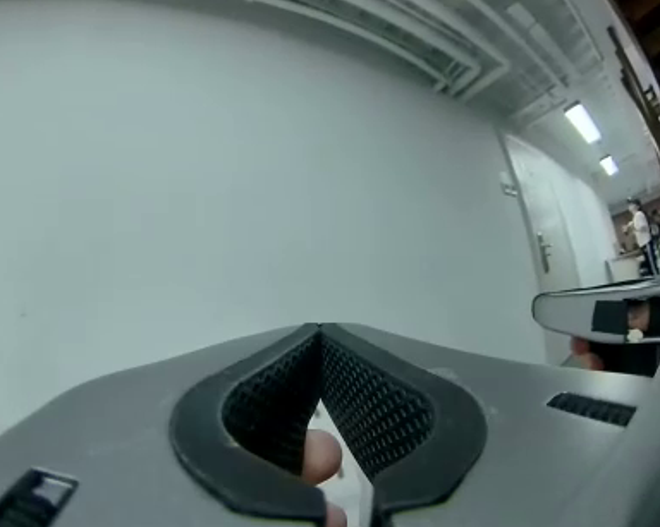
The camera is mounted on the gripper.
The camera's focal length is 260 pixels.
Input: So which is further, the spot at pixel (256,375) or the spot at pixel (528,81)?
Output: The spot at pixel (528,81).
Input: what depth is the spot at pixel (396,244) at
No need to be exact. Say it as you would aloud.
Output: One hundred thirteen centimetres.
Input: What's the distance from my viewpoint to the spot at pixel (102,79)? No need to be exact. Say it as you would aloud.
Output: Sixty-one centimetres.
Input: Distance of the spot at pixel (366,218) from the lens? No need to be exact. Say it as you would aloud.
Output: One hundred eight centimetres.
